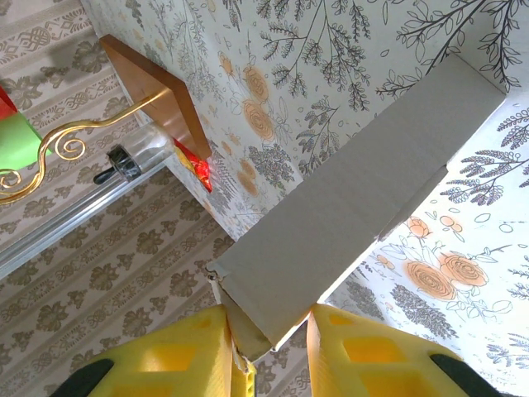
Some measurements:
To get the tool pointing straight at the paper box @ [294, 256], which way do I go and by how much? right by 7 millimeters, up by 18 millimeters
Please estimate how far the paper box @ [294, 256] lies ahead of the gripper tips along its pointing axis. 7 millimeters
